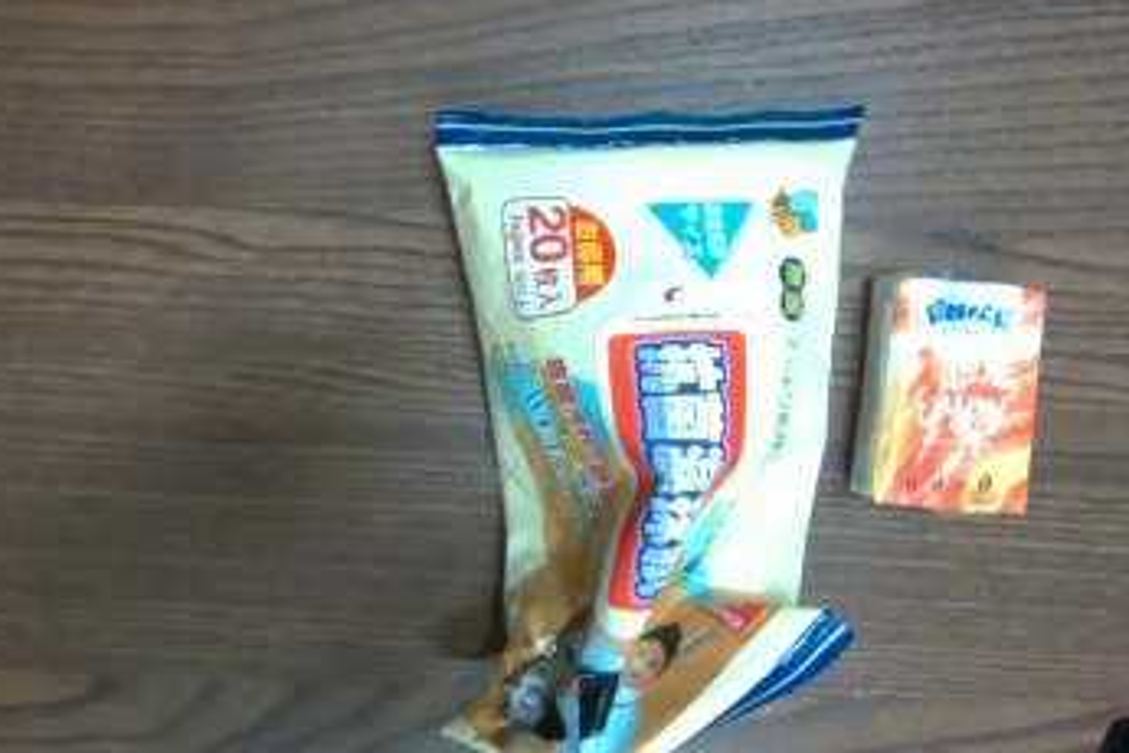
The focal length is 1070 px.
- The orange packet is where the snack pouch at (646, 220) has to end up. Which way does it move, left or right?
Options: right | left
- right
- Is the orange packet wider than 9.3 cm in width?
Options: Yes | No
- No
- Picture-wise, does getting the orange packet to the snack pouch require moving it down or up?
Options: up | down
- up
